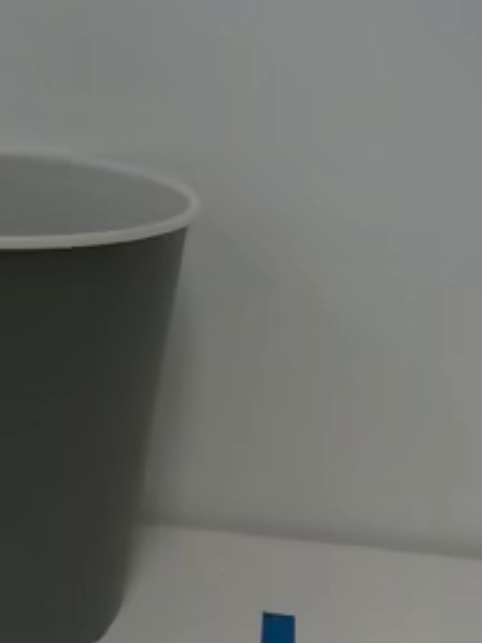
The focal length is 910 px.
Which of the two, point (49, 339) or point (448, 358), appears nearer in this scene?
point (49, 339)

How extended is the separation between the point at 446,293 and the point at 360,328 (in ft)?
0.172

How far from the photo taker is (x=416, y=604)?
535 millimetres

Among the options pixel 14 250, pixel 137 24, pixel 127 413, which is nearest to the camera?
pixel 14 250

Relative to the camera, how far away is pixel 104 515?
43.5cm

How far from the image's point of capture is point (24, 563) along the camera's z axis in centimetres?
40.8

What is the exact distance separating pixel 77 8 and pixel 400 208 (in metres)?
0.206

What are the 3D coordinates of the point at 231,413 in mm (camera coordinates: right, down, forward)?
(-6, 59, 571)

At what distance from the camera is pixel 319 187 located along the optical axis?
52.7cm

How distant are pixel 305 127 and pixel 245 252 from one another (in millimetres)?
76

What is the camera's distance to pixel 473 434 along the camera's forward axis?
0.573m

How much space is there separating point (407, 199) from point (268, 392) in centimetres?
14.0

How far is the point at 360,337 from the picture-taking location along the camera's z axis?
0.554m

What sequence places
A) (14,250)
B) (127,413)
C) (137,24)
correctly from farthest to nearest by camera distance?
1. (137,24)
2. (127,413)
3. (14,250)

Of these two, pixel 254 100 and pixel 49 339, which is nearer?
pixel 49 339

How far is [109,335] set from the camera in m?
0.384

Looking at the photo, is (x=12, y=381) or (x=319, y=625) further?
(x=319, y=625)

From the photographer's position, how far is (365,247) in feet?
1.761

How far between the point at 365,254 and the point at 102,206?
0.153 m

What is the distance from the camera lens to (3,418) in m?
0.372

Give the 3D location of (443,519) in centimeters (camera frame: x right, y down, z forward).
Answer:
(13.2, 13.0, 59.2)

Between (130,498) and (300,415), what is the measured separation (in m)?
0.150

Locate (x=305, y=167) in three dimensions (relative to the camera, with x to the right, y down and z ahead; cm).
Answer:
(3.5, -8.4, 52.3)
